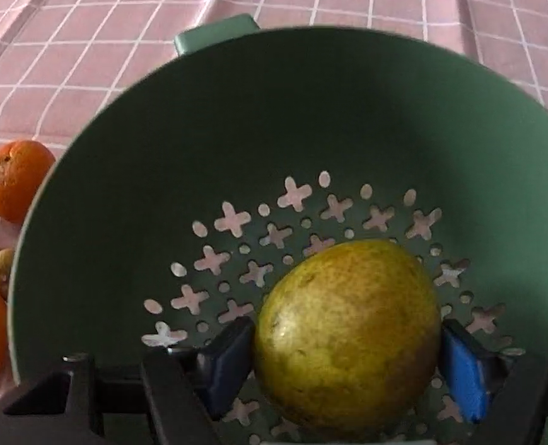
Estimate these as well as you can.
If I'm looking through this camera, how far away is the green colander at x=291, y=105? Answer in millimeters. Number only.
192
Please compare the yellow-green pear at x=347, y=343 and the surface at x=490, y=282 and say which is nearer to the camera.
yellow-green pear at x=347, y=343
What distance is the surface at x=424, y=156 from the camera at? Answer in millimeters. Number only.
198
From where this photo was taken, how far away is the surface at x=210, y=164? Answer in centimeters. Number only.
19.9
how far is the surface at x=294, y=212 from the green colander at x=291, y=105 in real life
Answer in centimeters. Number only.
5.4
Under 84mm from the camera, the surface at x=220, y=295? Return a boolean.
false
